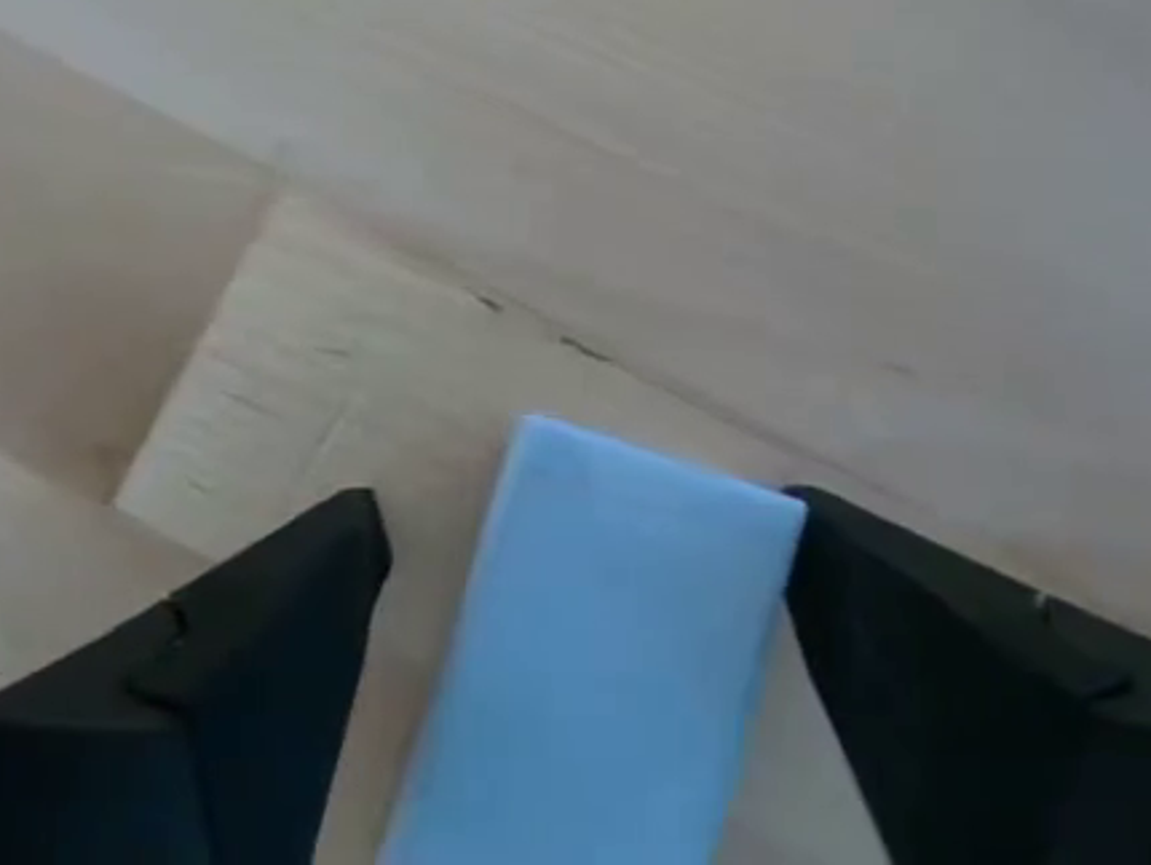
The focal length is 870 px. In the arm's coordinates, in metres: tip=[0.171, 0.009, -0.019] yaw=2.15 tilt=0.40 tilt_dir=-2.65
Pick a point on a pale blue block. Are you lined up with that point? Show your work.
Pale blue block: at (587, 665)
Spot straight below the gripper: (588, 528)
Error right in the image ≈ -0.002 m
Error up in the image ≈ -0.013 m
Image right, in the arm's axes = (cos(yaw), sin(yaw)) = (cos(2.15), sin(2.15)) = (-0.547, 0.837)
Image up, in the arm's axes = (-sin(yaw), cos(yaw)) = (-0.837, -0.547)
Move = error right × image right + error up × image up = -0.002 × (-0.547, 0.837) + (-0.013) × (-0.837, -0.547) = (0.012, 0.005) m
New position = tip + move = (0.171, 0.009) + (0.012, 0.005) = (0.183, 0.014) m
Length of the move = √(0.012² + 0.005²) = 0.013 m
Lined up (within 0.02 m)? 0.013 < 0.02, so yes
